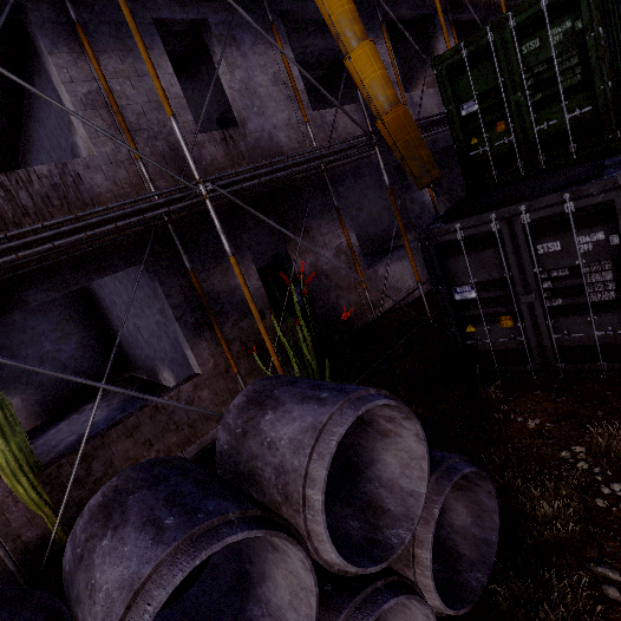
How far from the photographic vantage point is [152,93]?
253 inches

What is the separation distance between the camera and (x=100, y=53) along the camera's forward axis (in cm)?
591

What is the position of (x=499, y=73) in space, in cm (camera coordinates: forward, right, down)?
(670, 321, -405)

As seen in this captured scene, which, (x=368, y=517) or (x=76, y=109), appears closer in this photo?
(x=368, y=517)

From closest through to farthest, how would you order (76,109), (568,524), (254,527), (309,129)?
(254,527) < (568,524) < (76,109) < (309,129)

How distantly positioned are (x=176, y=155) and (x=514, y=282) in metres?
5.87

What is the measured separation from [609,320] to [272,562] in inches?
194

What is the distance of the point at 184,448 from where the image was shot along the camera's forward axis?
648cm

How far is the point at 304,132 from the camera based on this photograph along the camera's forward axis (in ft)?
28.3

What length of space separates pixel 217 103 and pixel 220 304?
6126mm

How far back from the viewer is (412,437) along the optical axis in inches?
118

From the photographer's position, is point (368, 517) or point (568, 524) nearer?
point (368, 517)

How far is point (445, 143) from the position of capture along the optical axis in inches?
495

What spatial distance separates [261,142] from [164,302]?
13.0ft

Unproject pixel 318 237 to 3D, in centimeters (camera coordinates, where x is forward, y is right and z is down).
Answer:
(876, 14, -167)

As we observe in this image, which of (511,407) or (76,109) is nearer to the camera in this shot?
(511,407)

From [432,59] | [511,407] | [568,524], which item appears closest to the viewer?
[568,524]

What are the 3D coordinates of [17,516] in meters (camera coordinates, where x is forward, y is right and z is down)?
(4.92, -4.03, 2.82)

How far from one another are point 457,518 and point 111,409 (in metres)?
9.53

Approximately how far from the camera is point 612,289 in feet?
15.9

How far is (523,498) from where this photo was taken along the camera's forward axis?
147 inches

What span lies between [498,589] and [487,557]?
360 mm

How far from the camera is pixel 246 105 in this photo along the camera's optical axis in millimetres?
7660
